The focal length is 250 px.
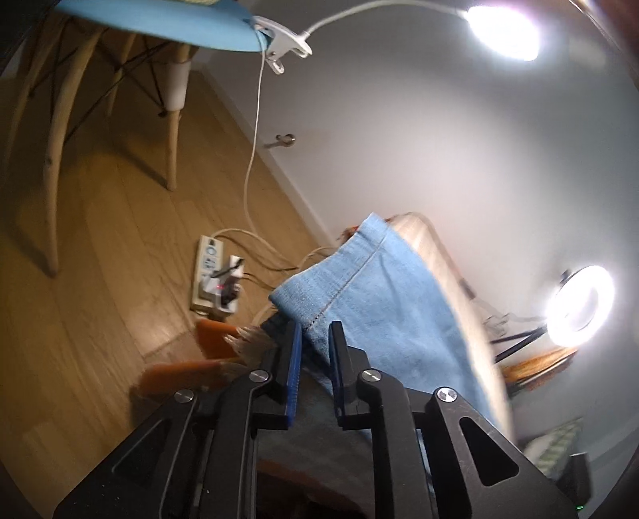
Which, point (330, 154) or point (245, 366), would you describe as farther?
point (330, 154)

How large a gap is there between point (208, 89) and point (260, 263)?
837 millimetres

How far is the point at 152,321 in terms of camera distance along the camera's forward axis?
0.359 m

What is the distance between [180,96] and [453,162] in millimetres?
638

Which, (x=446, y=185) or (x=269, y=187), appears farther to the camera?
(x=269, y=187)

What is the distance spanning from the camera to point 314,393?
0.418 feet

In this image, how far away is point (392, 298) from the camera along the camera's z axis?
19.1 cm

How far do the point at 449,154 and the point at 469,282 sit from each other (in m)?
0.366

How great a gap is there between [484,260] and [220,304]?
672 millimetres

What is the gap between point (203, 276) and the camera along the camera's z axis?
1.449ft

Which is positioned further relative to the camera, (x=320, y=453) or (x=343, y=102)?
(x=343, y=102)

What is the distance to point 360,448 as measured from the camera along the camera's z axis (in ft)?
0.423

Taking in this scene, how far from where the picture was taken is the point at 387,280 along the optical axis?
19.9 cm

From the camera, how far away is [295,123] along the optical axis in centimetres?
72.0

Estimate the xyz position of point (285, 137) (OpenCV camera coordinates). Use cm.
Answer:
(-9.9, -42.9, 75.2)

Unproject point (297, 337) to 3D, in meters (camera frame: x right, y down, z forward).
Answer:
(-0.007, 0.031, 0.102)

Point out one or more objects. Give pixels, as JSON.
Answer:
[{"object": "floor", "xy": [92, 240]}]

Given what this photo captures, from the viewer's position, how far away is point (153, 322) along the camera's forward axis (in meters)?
0.361
